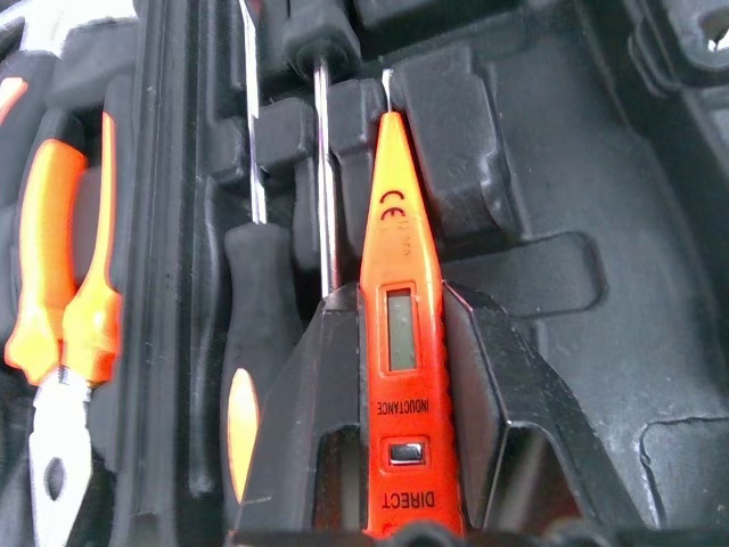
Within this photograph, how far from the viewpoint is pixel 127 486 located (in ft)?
0.36

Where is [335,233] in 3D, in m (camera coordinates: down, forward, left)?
(-0.010, 0.117, 0.007)

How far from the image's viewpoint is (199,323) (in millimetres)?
117

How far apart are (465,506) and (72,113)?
0.18m

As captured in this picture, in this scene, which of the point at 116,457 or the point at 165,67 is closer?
the point at 116,457

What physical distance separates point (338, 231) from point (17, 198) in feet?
0.38

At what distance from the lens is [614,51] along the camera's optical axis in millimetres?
107

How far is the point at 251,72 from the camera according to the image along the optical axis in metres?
0.14

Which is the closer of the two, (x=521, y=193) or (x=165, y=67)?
(x=521, y=193)

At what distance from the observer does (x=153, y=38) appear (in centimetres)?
14.8

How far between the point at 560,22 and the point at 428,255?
0.08 metres

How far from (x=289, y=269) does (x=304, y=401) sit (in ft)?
0.19

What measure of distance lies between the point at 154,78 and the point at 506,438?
0.475 ft

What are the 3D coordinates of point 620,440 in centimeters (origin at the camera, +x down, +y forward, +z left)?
(3.5, 9.4, -5.4)

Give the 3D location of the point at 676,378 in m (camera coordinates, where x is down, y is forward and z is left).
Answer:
(0.022, 0.092, -0.065)

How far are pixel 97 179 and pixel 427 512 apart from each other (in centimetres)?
14.4

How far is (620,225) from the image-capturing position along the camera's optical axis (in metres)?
0.10

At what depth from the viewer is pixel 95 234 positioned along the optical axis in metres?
0.14

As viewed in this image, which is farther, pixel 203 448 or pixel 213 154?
pixel 213 154

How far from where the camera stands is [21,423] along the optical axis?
0.13m

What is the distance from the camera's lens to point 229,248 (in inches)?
4.76
